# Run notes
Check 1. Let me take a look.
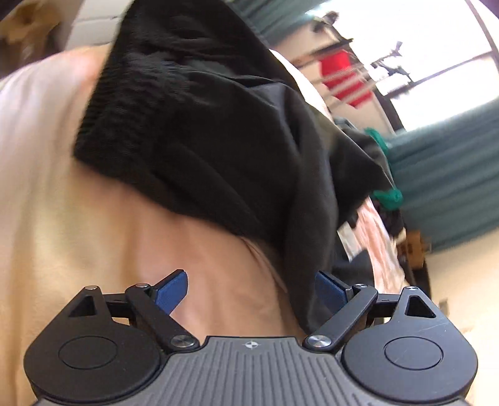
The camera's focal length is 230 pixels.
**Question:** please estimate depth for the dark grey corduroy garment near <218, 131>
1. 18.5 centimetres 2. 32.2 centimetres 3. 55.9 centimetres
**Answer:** 1

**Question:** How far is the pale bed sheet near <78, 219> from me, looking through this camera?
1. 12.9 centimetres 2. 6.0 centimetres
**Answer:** 1

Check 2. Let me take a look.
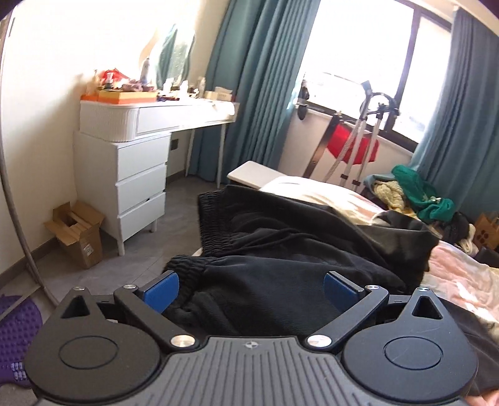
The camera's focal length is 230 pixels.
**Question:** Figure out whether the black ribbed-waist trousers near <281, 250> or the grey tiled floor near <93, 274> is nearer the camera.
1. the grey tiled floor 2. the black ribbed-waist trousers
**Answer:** 2

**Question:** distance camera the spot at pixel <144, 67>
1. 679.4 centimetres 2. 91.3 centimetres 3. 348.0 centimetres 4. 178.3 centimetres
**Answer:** 2

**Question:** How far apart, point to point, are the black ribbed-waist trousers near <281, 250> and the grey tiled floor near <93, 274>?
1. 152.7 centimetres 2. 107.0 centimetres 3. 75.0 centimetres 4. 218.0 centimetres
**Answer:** 2

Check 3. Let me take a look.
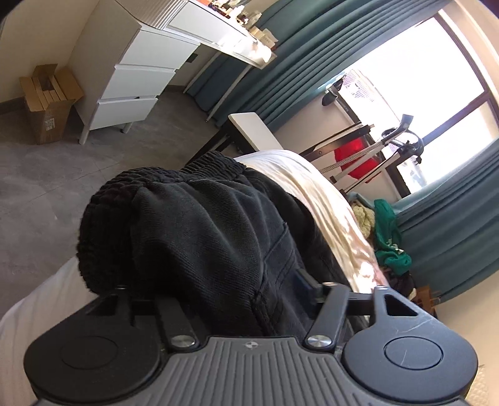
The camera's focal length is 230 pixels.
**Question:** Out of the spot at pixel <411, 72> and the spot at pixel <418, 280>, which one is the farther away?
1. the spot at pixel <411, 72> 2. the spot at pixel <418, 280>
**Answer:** 2

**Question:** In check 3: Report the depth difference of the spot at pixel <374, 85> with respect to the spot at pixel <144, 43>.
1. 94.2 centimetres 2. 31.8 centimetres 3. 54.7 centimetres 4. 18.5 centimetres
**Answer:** 1

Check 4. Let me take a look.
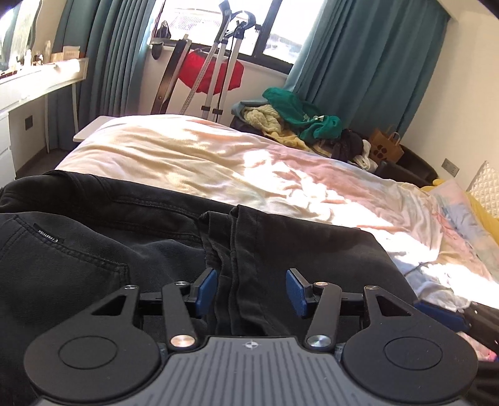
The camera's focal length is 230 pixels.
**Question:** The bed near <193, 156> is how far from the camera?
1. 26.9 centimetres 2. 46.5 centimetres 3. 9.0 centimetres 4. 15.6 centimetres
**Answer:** 2

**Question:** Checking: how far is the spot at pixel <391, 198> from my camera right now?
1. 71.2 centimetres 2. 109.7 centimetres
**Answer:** 1

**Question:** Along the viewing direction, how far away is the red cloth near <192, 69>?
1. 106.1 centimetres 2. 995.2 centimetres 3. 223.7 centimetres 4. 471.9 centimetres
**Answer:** 1

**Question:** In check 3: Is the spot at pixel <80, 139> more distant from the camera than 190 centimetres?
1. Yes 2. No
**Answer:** 2

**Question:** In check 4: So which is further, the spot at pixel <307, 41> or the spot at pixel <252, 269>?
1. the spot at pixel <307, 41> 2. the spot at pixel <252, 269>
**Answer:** 1

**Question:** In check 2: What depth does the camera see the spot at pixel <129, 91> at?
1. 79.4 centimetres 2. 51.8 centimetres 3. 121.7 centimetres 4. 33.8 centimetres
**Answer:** 1

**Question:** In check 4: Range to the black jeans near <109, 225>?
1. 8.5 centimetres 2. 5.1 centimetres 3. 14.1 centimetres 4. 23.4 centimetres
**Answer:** 4

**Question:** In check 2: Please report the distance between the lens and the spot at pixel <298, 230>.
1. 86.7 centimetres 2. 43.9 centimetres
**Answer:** 2

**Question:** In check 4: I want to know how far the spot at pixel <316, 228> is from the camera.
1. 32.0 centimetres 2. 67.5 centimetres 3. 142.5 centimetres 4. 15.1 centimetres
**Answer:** 1

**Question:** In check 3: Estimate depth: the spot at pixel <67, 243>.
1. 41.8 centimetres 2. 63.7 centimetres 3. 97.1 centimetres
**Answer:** 2

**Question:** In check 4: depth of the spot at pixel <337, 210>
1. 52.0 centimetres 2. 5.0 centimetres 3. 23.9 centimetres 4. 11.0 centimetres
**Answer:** 1

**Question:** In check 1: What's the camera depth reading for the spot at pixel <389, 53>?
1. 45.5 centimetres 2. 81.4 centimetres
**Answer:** 2

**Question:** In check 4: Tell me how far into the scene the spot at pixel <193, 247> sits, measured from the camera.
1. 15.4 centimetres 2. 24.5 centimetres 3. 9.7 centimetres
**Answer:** 2

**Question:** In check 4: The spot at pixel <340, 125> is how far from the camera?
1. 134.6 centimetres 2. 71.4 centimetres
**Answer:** 1

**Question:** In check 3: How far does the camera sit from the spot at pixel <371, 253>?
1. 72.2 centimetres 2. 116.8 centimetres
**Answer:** 1

